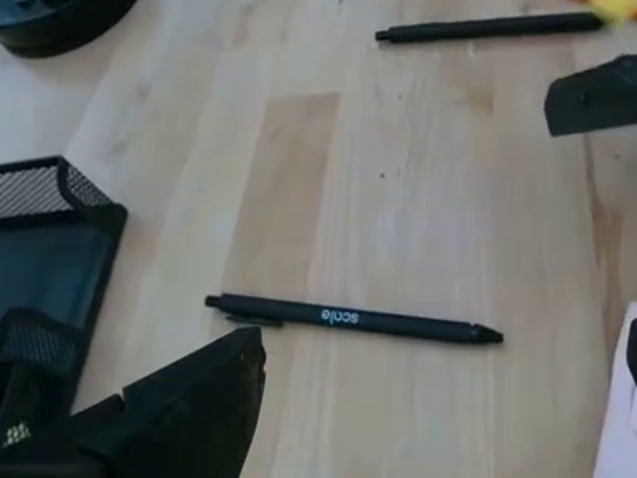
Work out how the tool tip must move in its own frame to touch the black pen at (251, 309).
left by 0.082 m / down by 0.060 m / forward by 0.132 m
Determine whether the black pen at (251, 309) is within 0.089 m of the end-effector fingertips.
no
